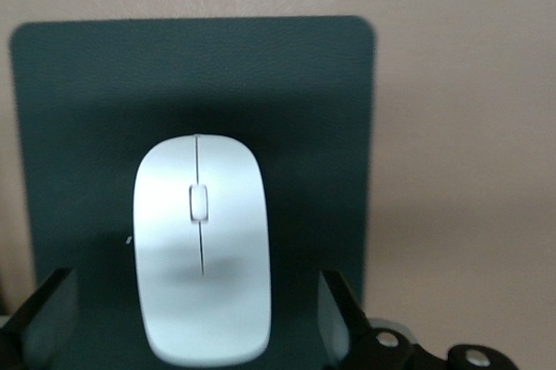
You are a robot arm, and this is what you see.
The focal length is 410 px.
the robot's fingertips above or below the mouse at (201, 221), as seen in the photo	Below.
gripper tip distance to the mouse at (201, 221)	2.6 cm.
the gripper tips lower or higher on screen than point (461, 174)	Lower.
